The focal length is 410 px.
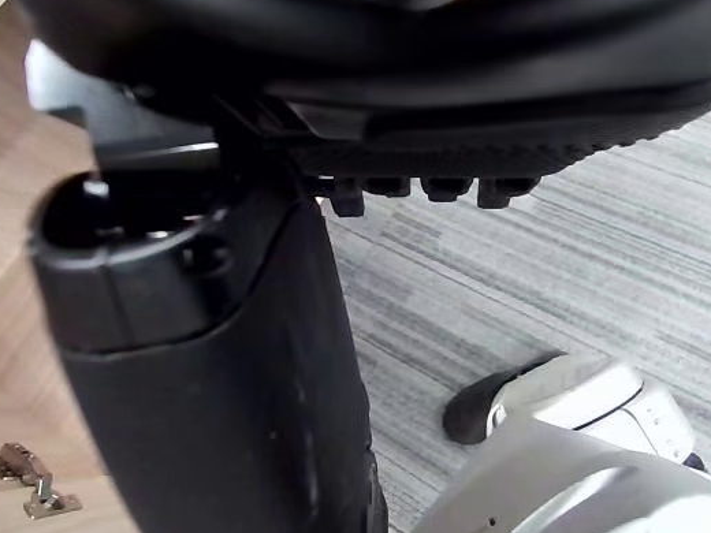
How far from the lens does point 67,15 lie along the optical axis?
0.05m

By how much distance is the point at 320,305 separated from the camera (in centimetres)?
6.9

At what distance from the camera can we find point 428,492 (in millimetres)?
532

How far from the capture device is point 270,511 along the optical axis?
2.46 inches

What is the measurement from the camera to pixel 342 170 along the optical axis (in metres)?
0.07

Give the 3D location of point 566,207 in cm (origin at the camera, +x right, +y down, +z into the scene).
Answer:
(33.2, -9.3, 63.1)

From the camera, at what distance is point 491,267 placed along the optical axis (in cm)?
62.2

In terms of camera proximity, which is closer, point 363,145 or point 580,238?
point 363,145

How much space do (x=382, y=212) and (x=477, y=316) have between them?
0.24 metres

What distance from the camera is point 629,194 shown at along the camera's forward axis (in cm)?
61.7

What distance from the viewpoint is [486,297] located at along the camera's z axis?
607mm

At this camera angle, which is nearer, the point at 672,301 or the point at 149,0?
the point at 149,0

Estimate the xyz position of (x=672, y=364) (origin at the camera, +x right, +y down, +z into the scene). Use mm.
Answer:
(423, 131, 520)

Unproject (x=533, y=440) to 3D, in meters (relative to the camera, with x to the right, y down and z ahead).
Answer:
(0.059, 0.058, 0.131)

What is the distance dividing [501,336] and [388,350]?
0.542 ft

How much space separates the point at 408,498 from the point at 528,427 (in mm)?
463

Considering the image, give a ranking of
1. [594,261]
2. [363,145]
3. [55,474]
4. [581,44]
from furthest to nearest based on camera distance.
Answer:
[594,261], [55,474], [363,145], [581,44]

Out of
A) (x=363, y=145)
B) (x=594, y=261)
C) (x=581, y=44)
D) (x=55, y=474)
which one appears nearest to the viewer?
(x=581, y=44)

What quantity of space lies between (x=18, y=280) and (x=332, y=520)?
0.82 metres

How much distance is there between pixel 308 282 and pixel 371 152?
0.075 ft

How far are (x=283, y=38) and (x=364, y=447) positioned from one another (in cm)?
7.8

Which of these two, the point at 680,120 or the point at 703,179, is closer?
the point at 680,120

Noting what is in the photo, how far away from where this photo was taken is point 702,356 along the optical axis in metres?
0.52
